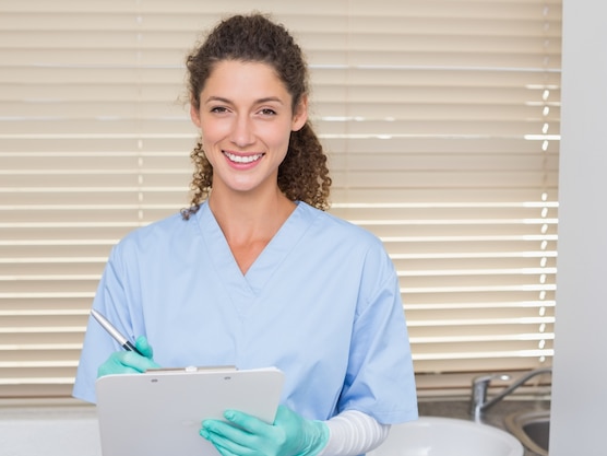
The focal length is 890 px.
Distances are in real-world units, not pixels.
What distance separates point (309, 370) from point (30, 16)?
47.5 inches

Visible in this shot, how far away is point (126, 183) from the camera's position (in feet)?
6.88

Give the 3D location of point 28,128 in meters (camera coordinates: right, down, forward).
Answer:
(-0.64, -0.23, 2.08)

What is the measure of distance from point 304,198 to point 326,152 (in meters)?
0.63

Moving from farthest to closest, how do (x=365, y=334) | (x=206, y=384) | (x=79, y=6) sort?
(x=79, y=6) > (x=365, y=334) > (x=206, y=384)

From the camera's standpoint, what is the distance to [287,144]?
4.37ft

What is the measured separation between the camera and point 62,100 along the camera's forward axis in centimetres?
207

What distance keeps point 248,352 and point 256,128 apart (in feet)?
1.07

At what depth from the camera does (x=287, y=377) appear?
1294 millimetres

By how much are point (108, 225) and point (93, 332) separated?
0.76 m

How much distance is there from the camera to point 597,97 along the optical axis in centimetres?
108

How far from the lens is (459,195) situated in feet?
7.14

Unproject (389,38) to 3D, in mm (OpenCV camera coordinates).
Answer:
(205, -451, 2115)

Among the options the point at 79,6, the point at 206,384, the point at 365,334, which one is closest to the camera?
the point at 206,384

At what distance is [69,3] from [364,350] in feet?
3.87

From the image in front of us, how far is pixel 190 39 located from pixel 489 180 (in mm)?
800

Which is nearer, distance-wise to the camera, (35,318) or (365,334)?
(365,334)

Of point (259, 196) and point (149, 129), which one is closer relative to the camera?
point (259, 196)

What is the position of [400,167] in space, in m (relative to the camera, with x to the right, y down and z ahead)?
(0.24, -0.15, 2.15)

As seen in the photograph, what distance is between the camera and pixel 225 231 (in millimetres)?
1422

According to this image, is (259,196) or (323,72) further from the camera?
(323,72)

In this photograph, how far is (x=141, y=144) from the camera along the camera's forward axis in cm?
209

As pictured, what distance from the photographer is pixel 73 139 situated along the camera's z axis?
2.08m
